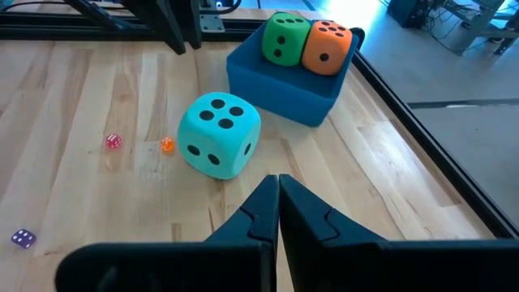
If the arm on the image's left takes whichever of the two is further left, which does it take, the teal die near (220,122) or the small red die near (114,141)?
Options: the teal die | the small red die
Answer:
the small red die
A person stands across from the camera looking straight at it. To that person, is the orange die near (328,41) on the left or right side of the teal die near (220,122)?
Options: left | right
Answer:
left
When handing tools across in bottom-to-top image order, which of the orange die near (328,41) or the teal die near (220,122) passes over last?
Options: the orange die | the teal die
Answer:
the orange die
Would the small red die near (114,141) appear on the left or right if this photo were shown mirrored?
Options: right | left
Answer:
right
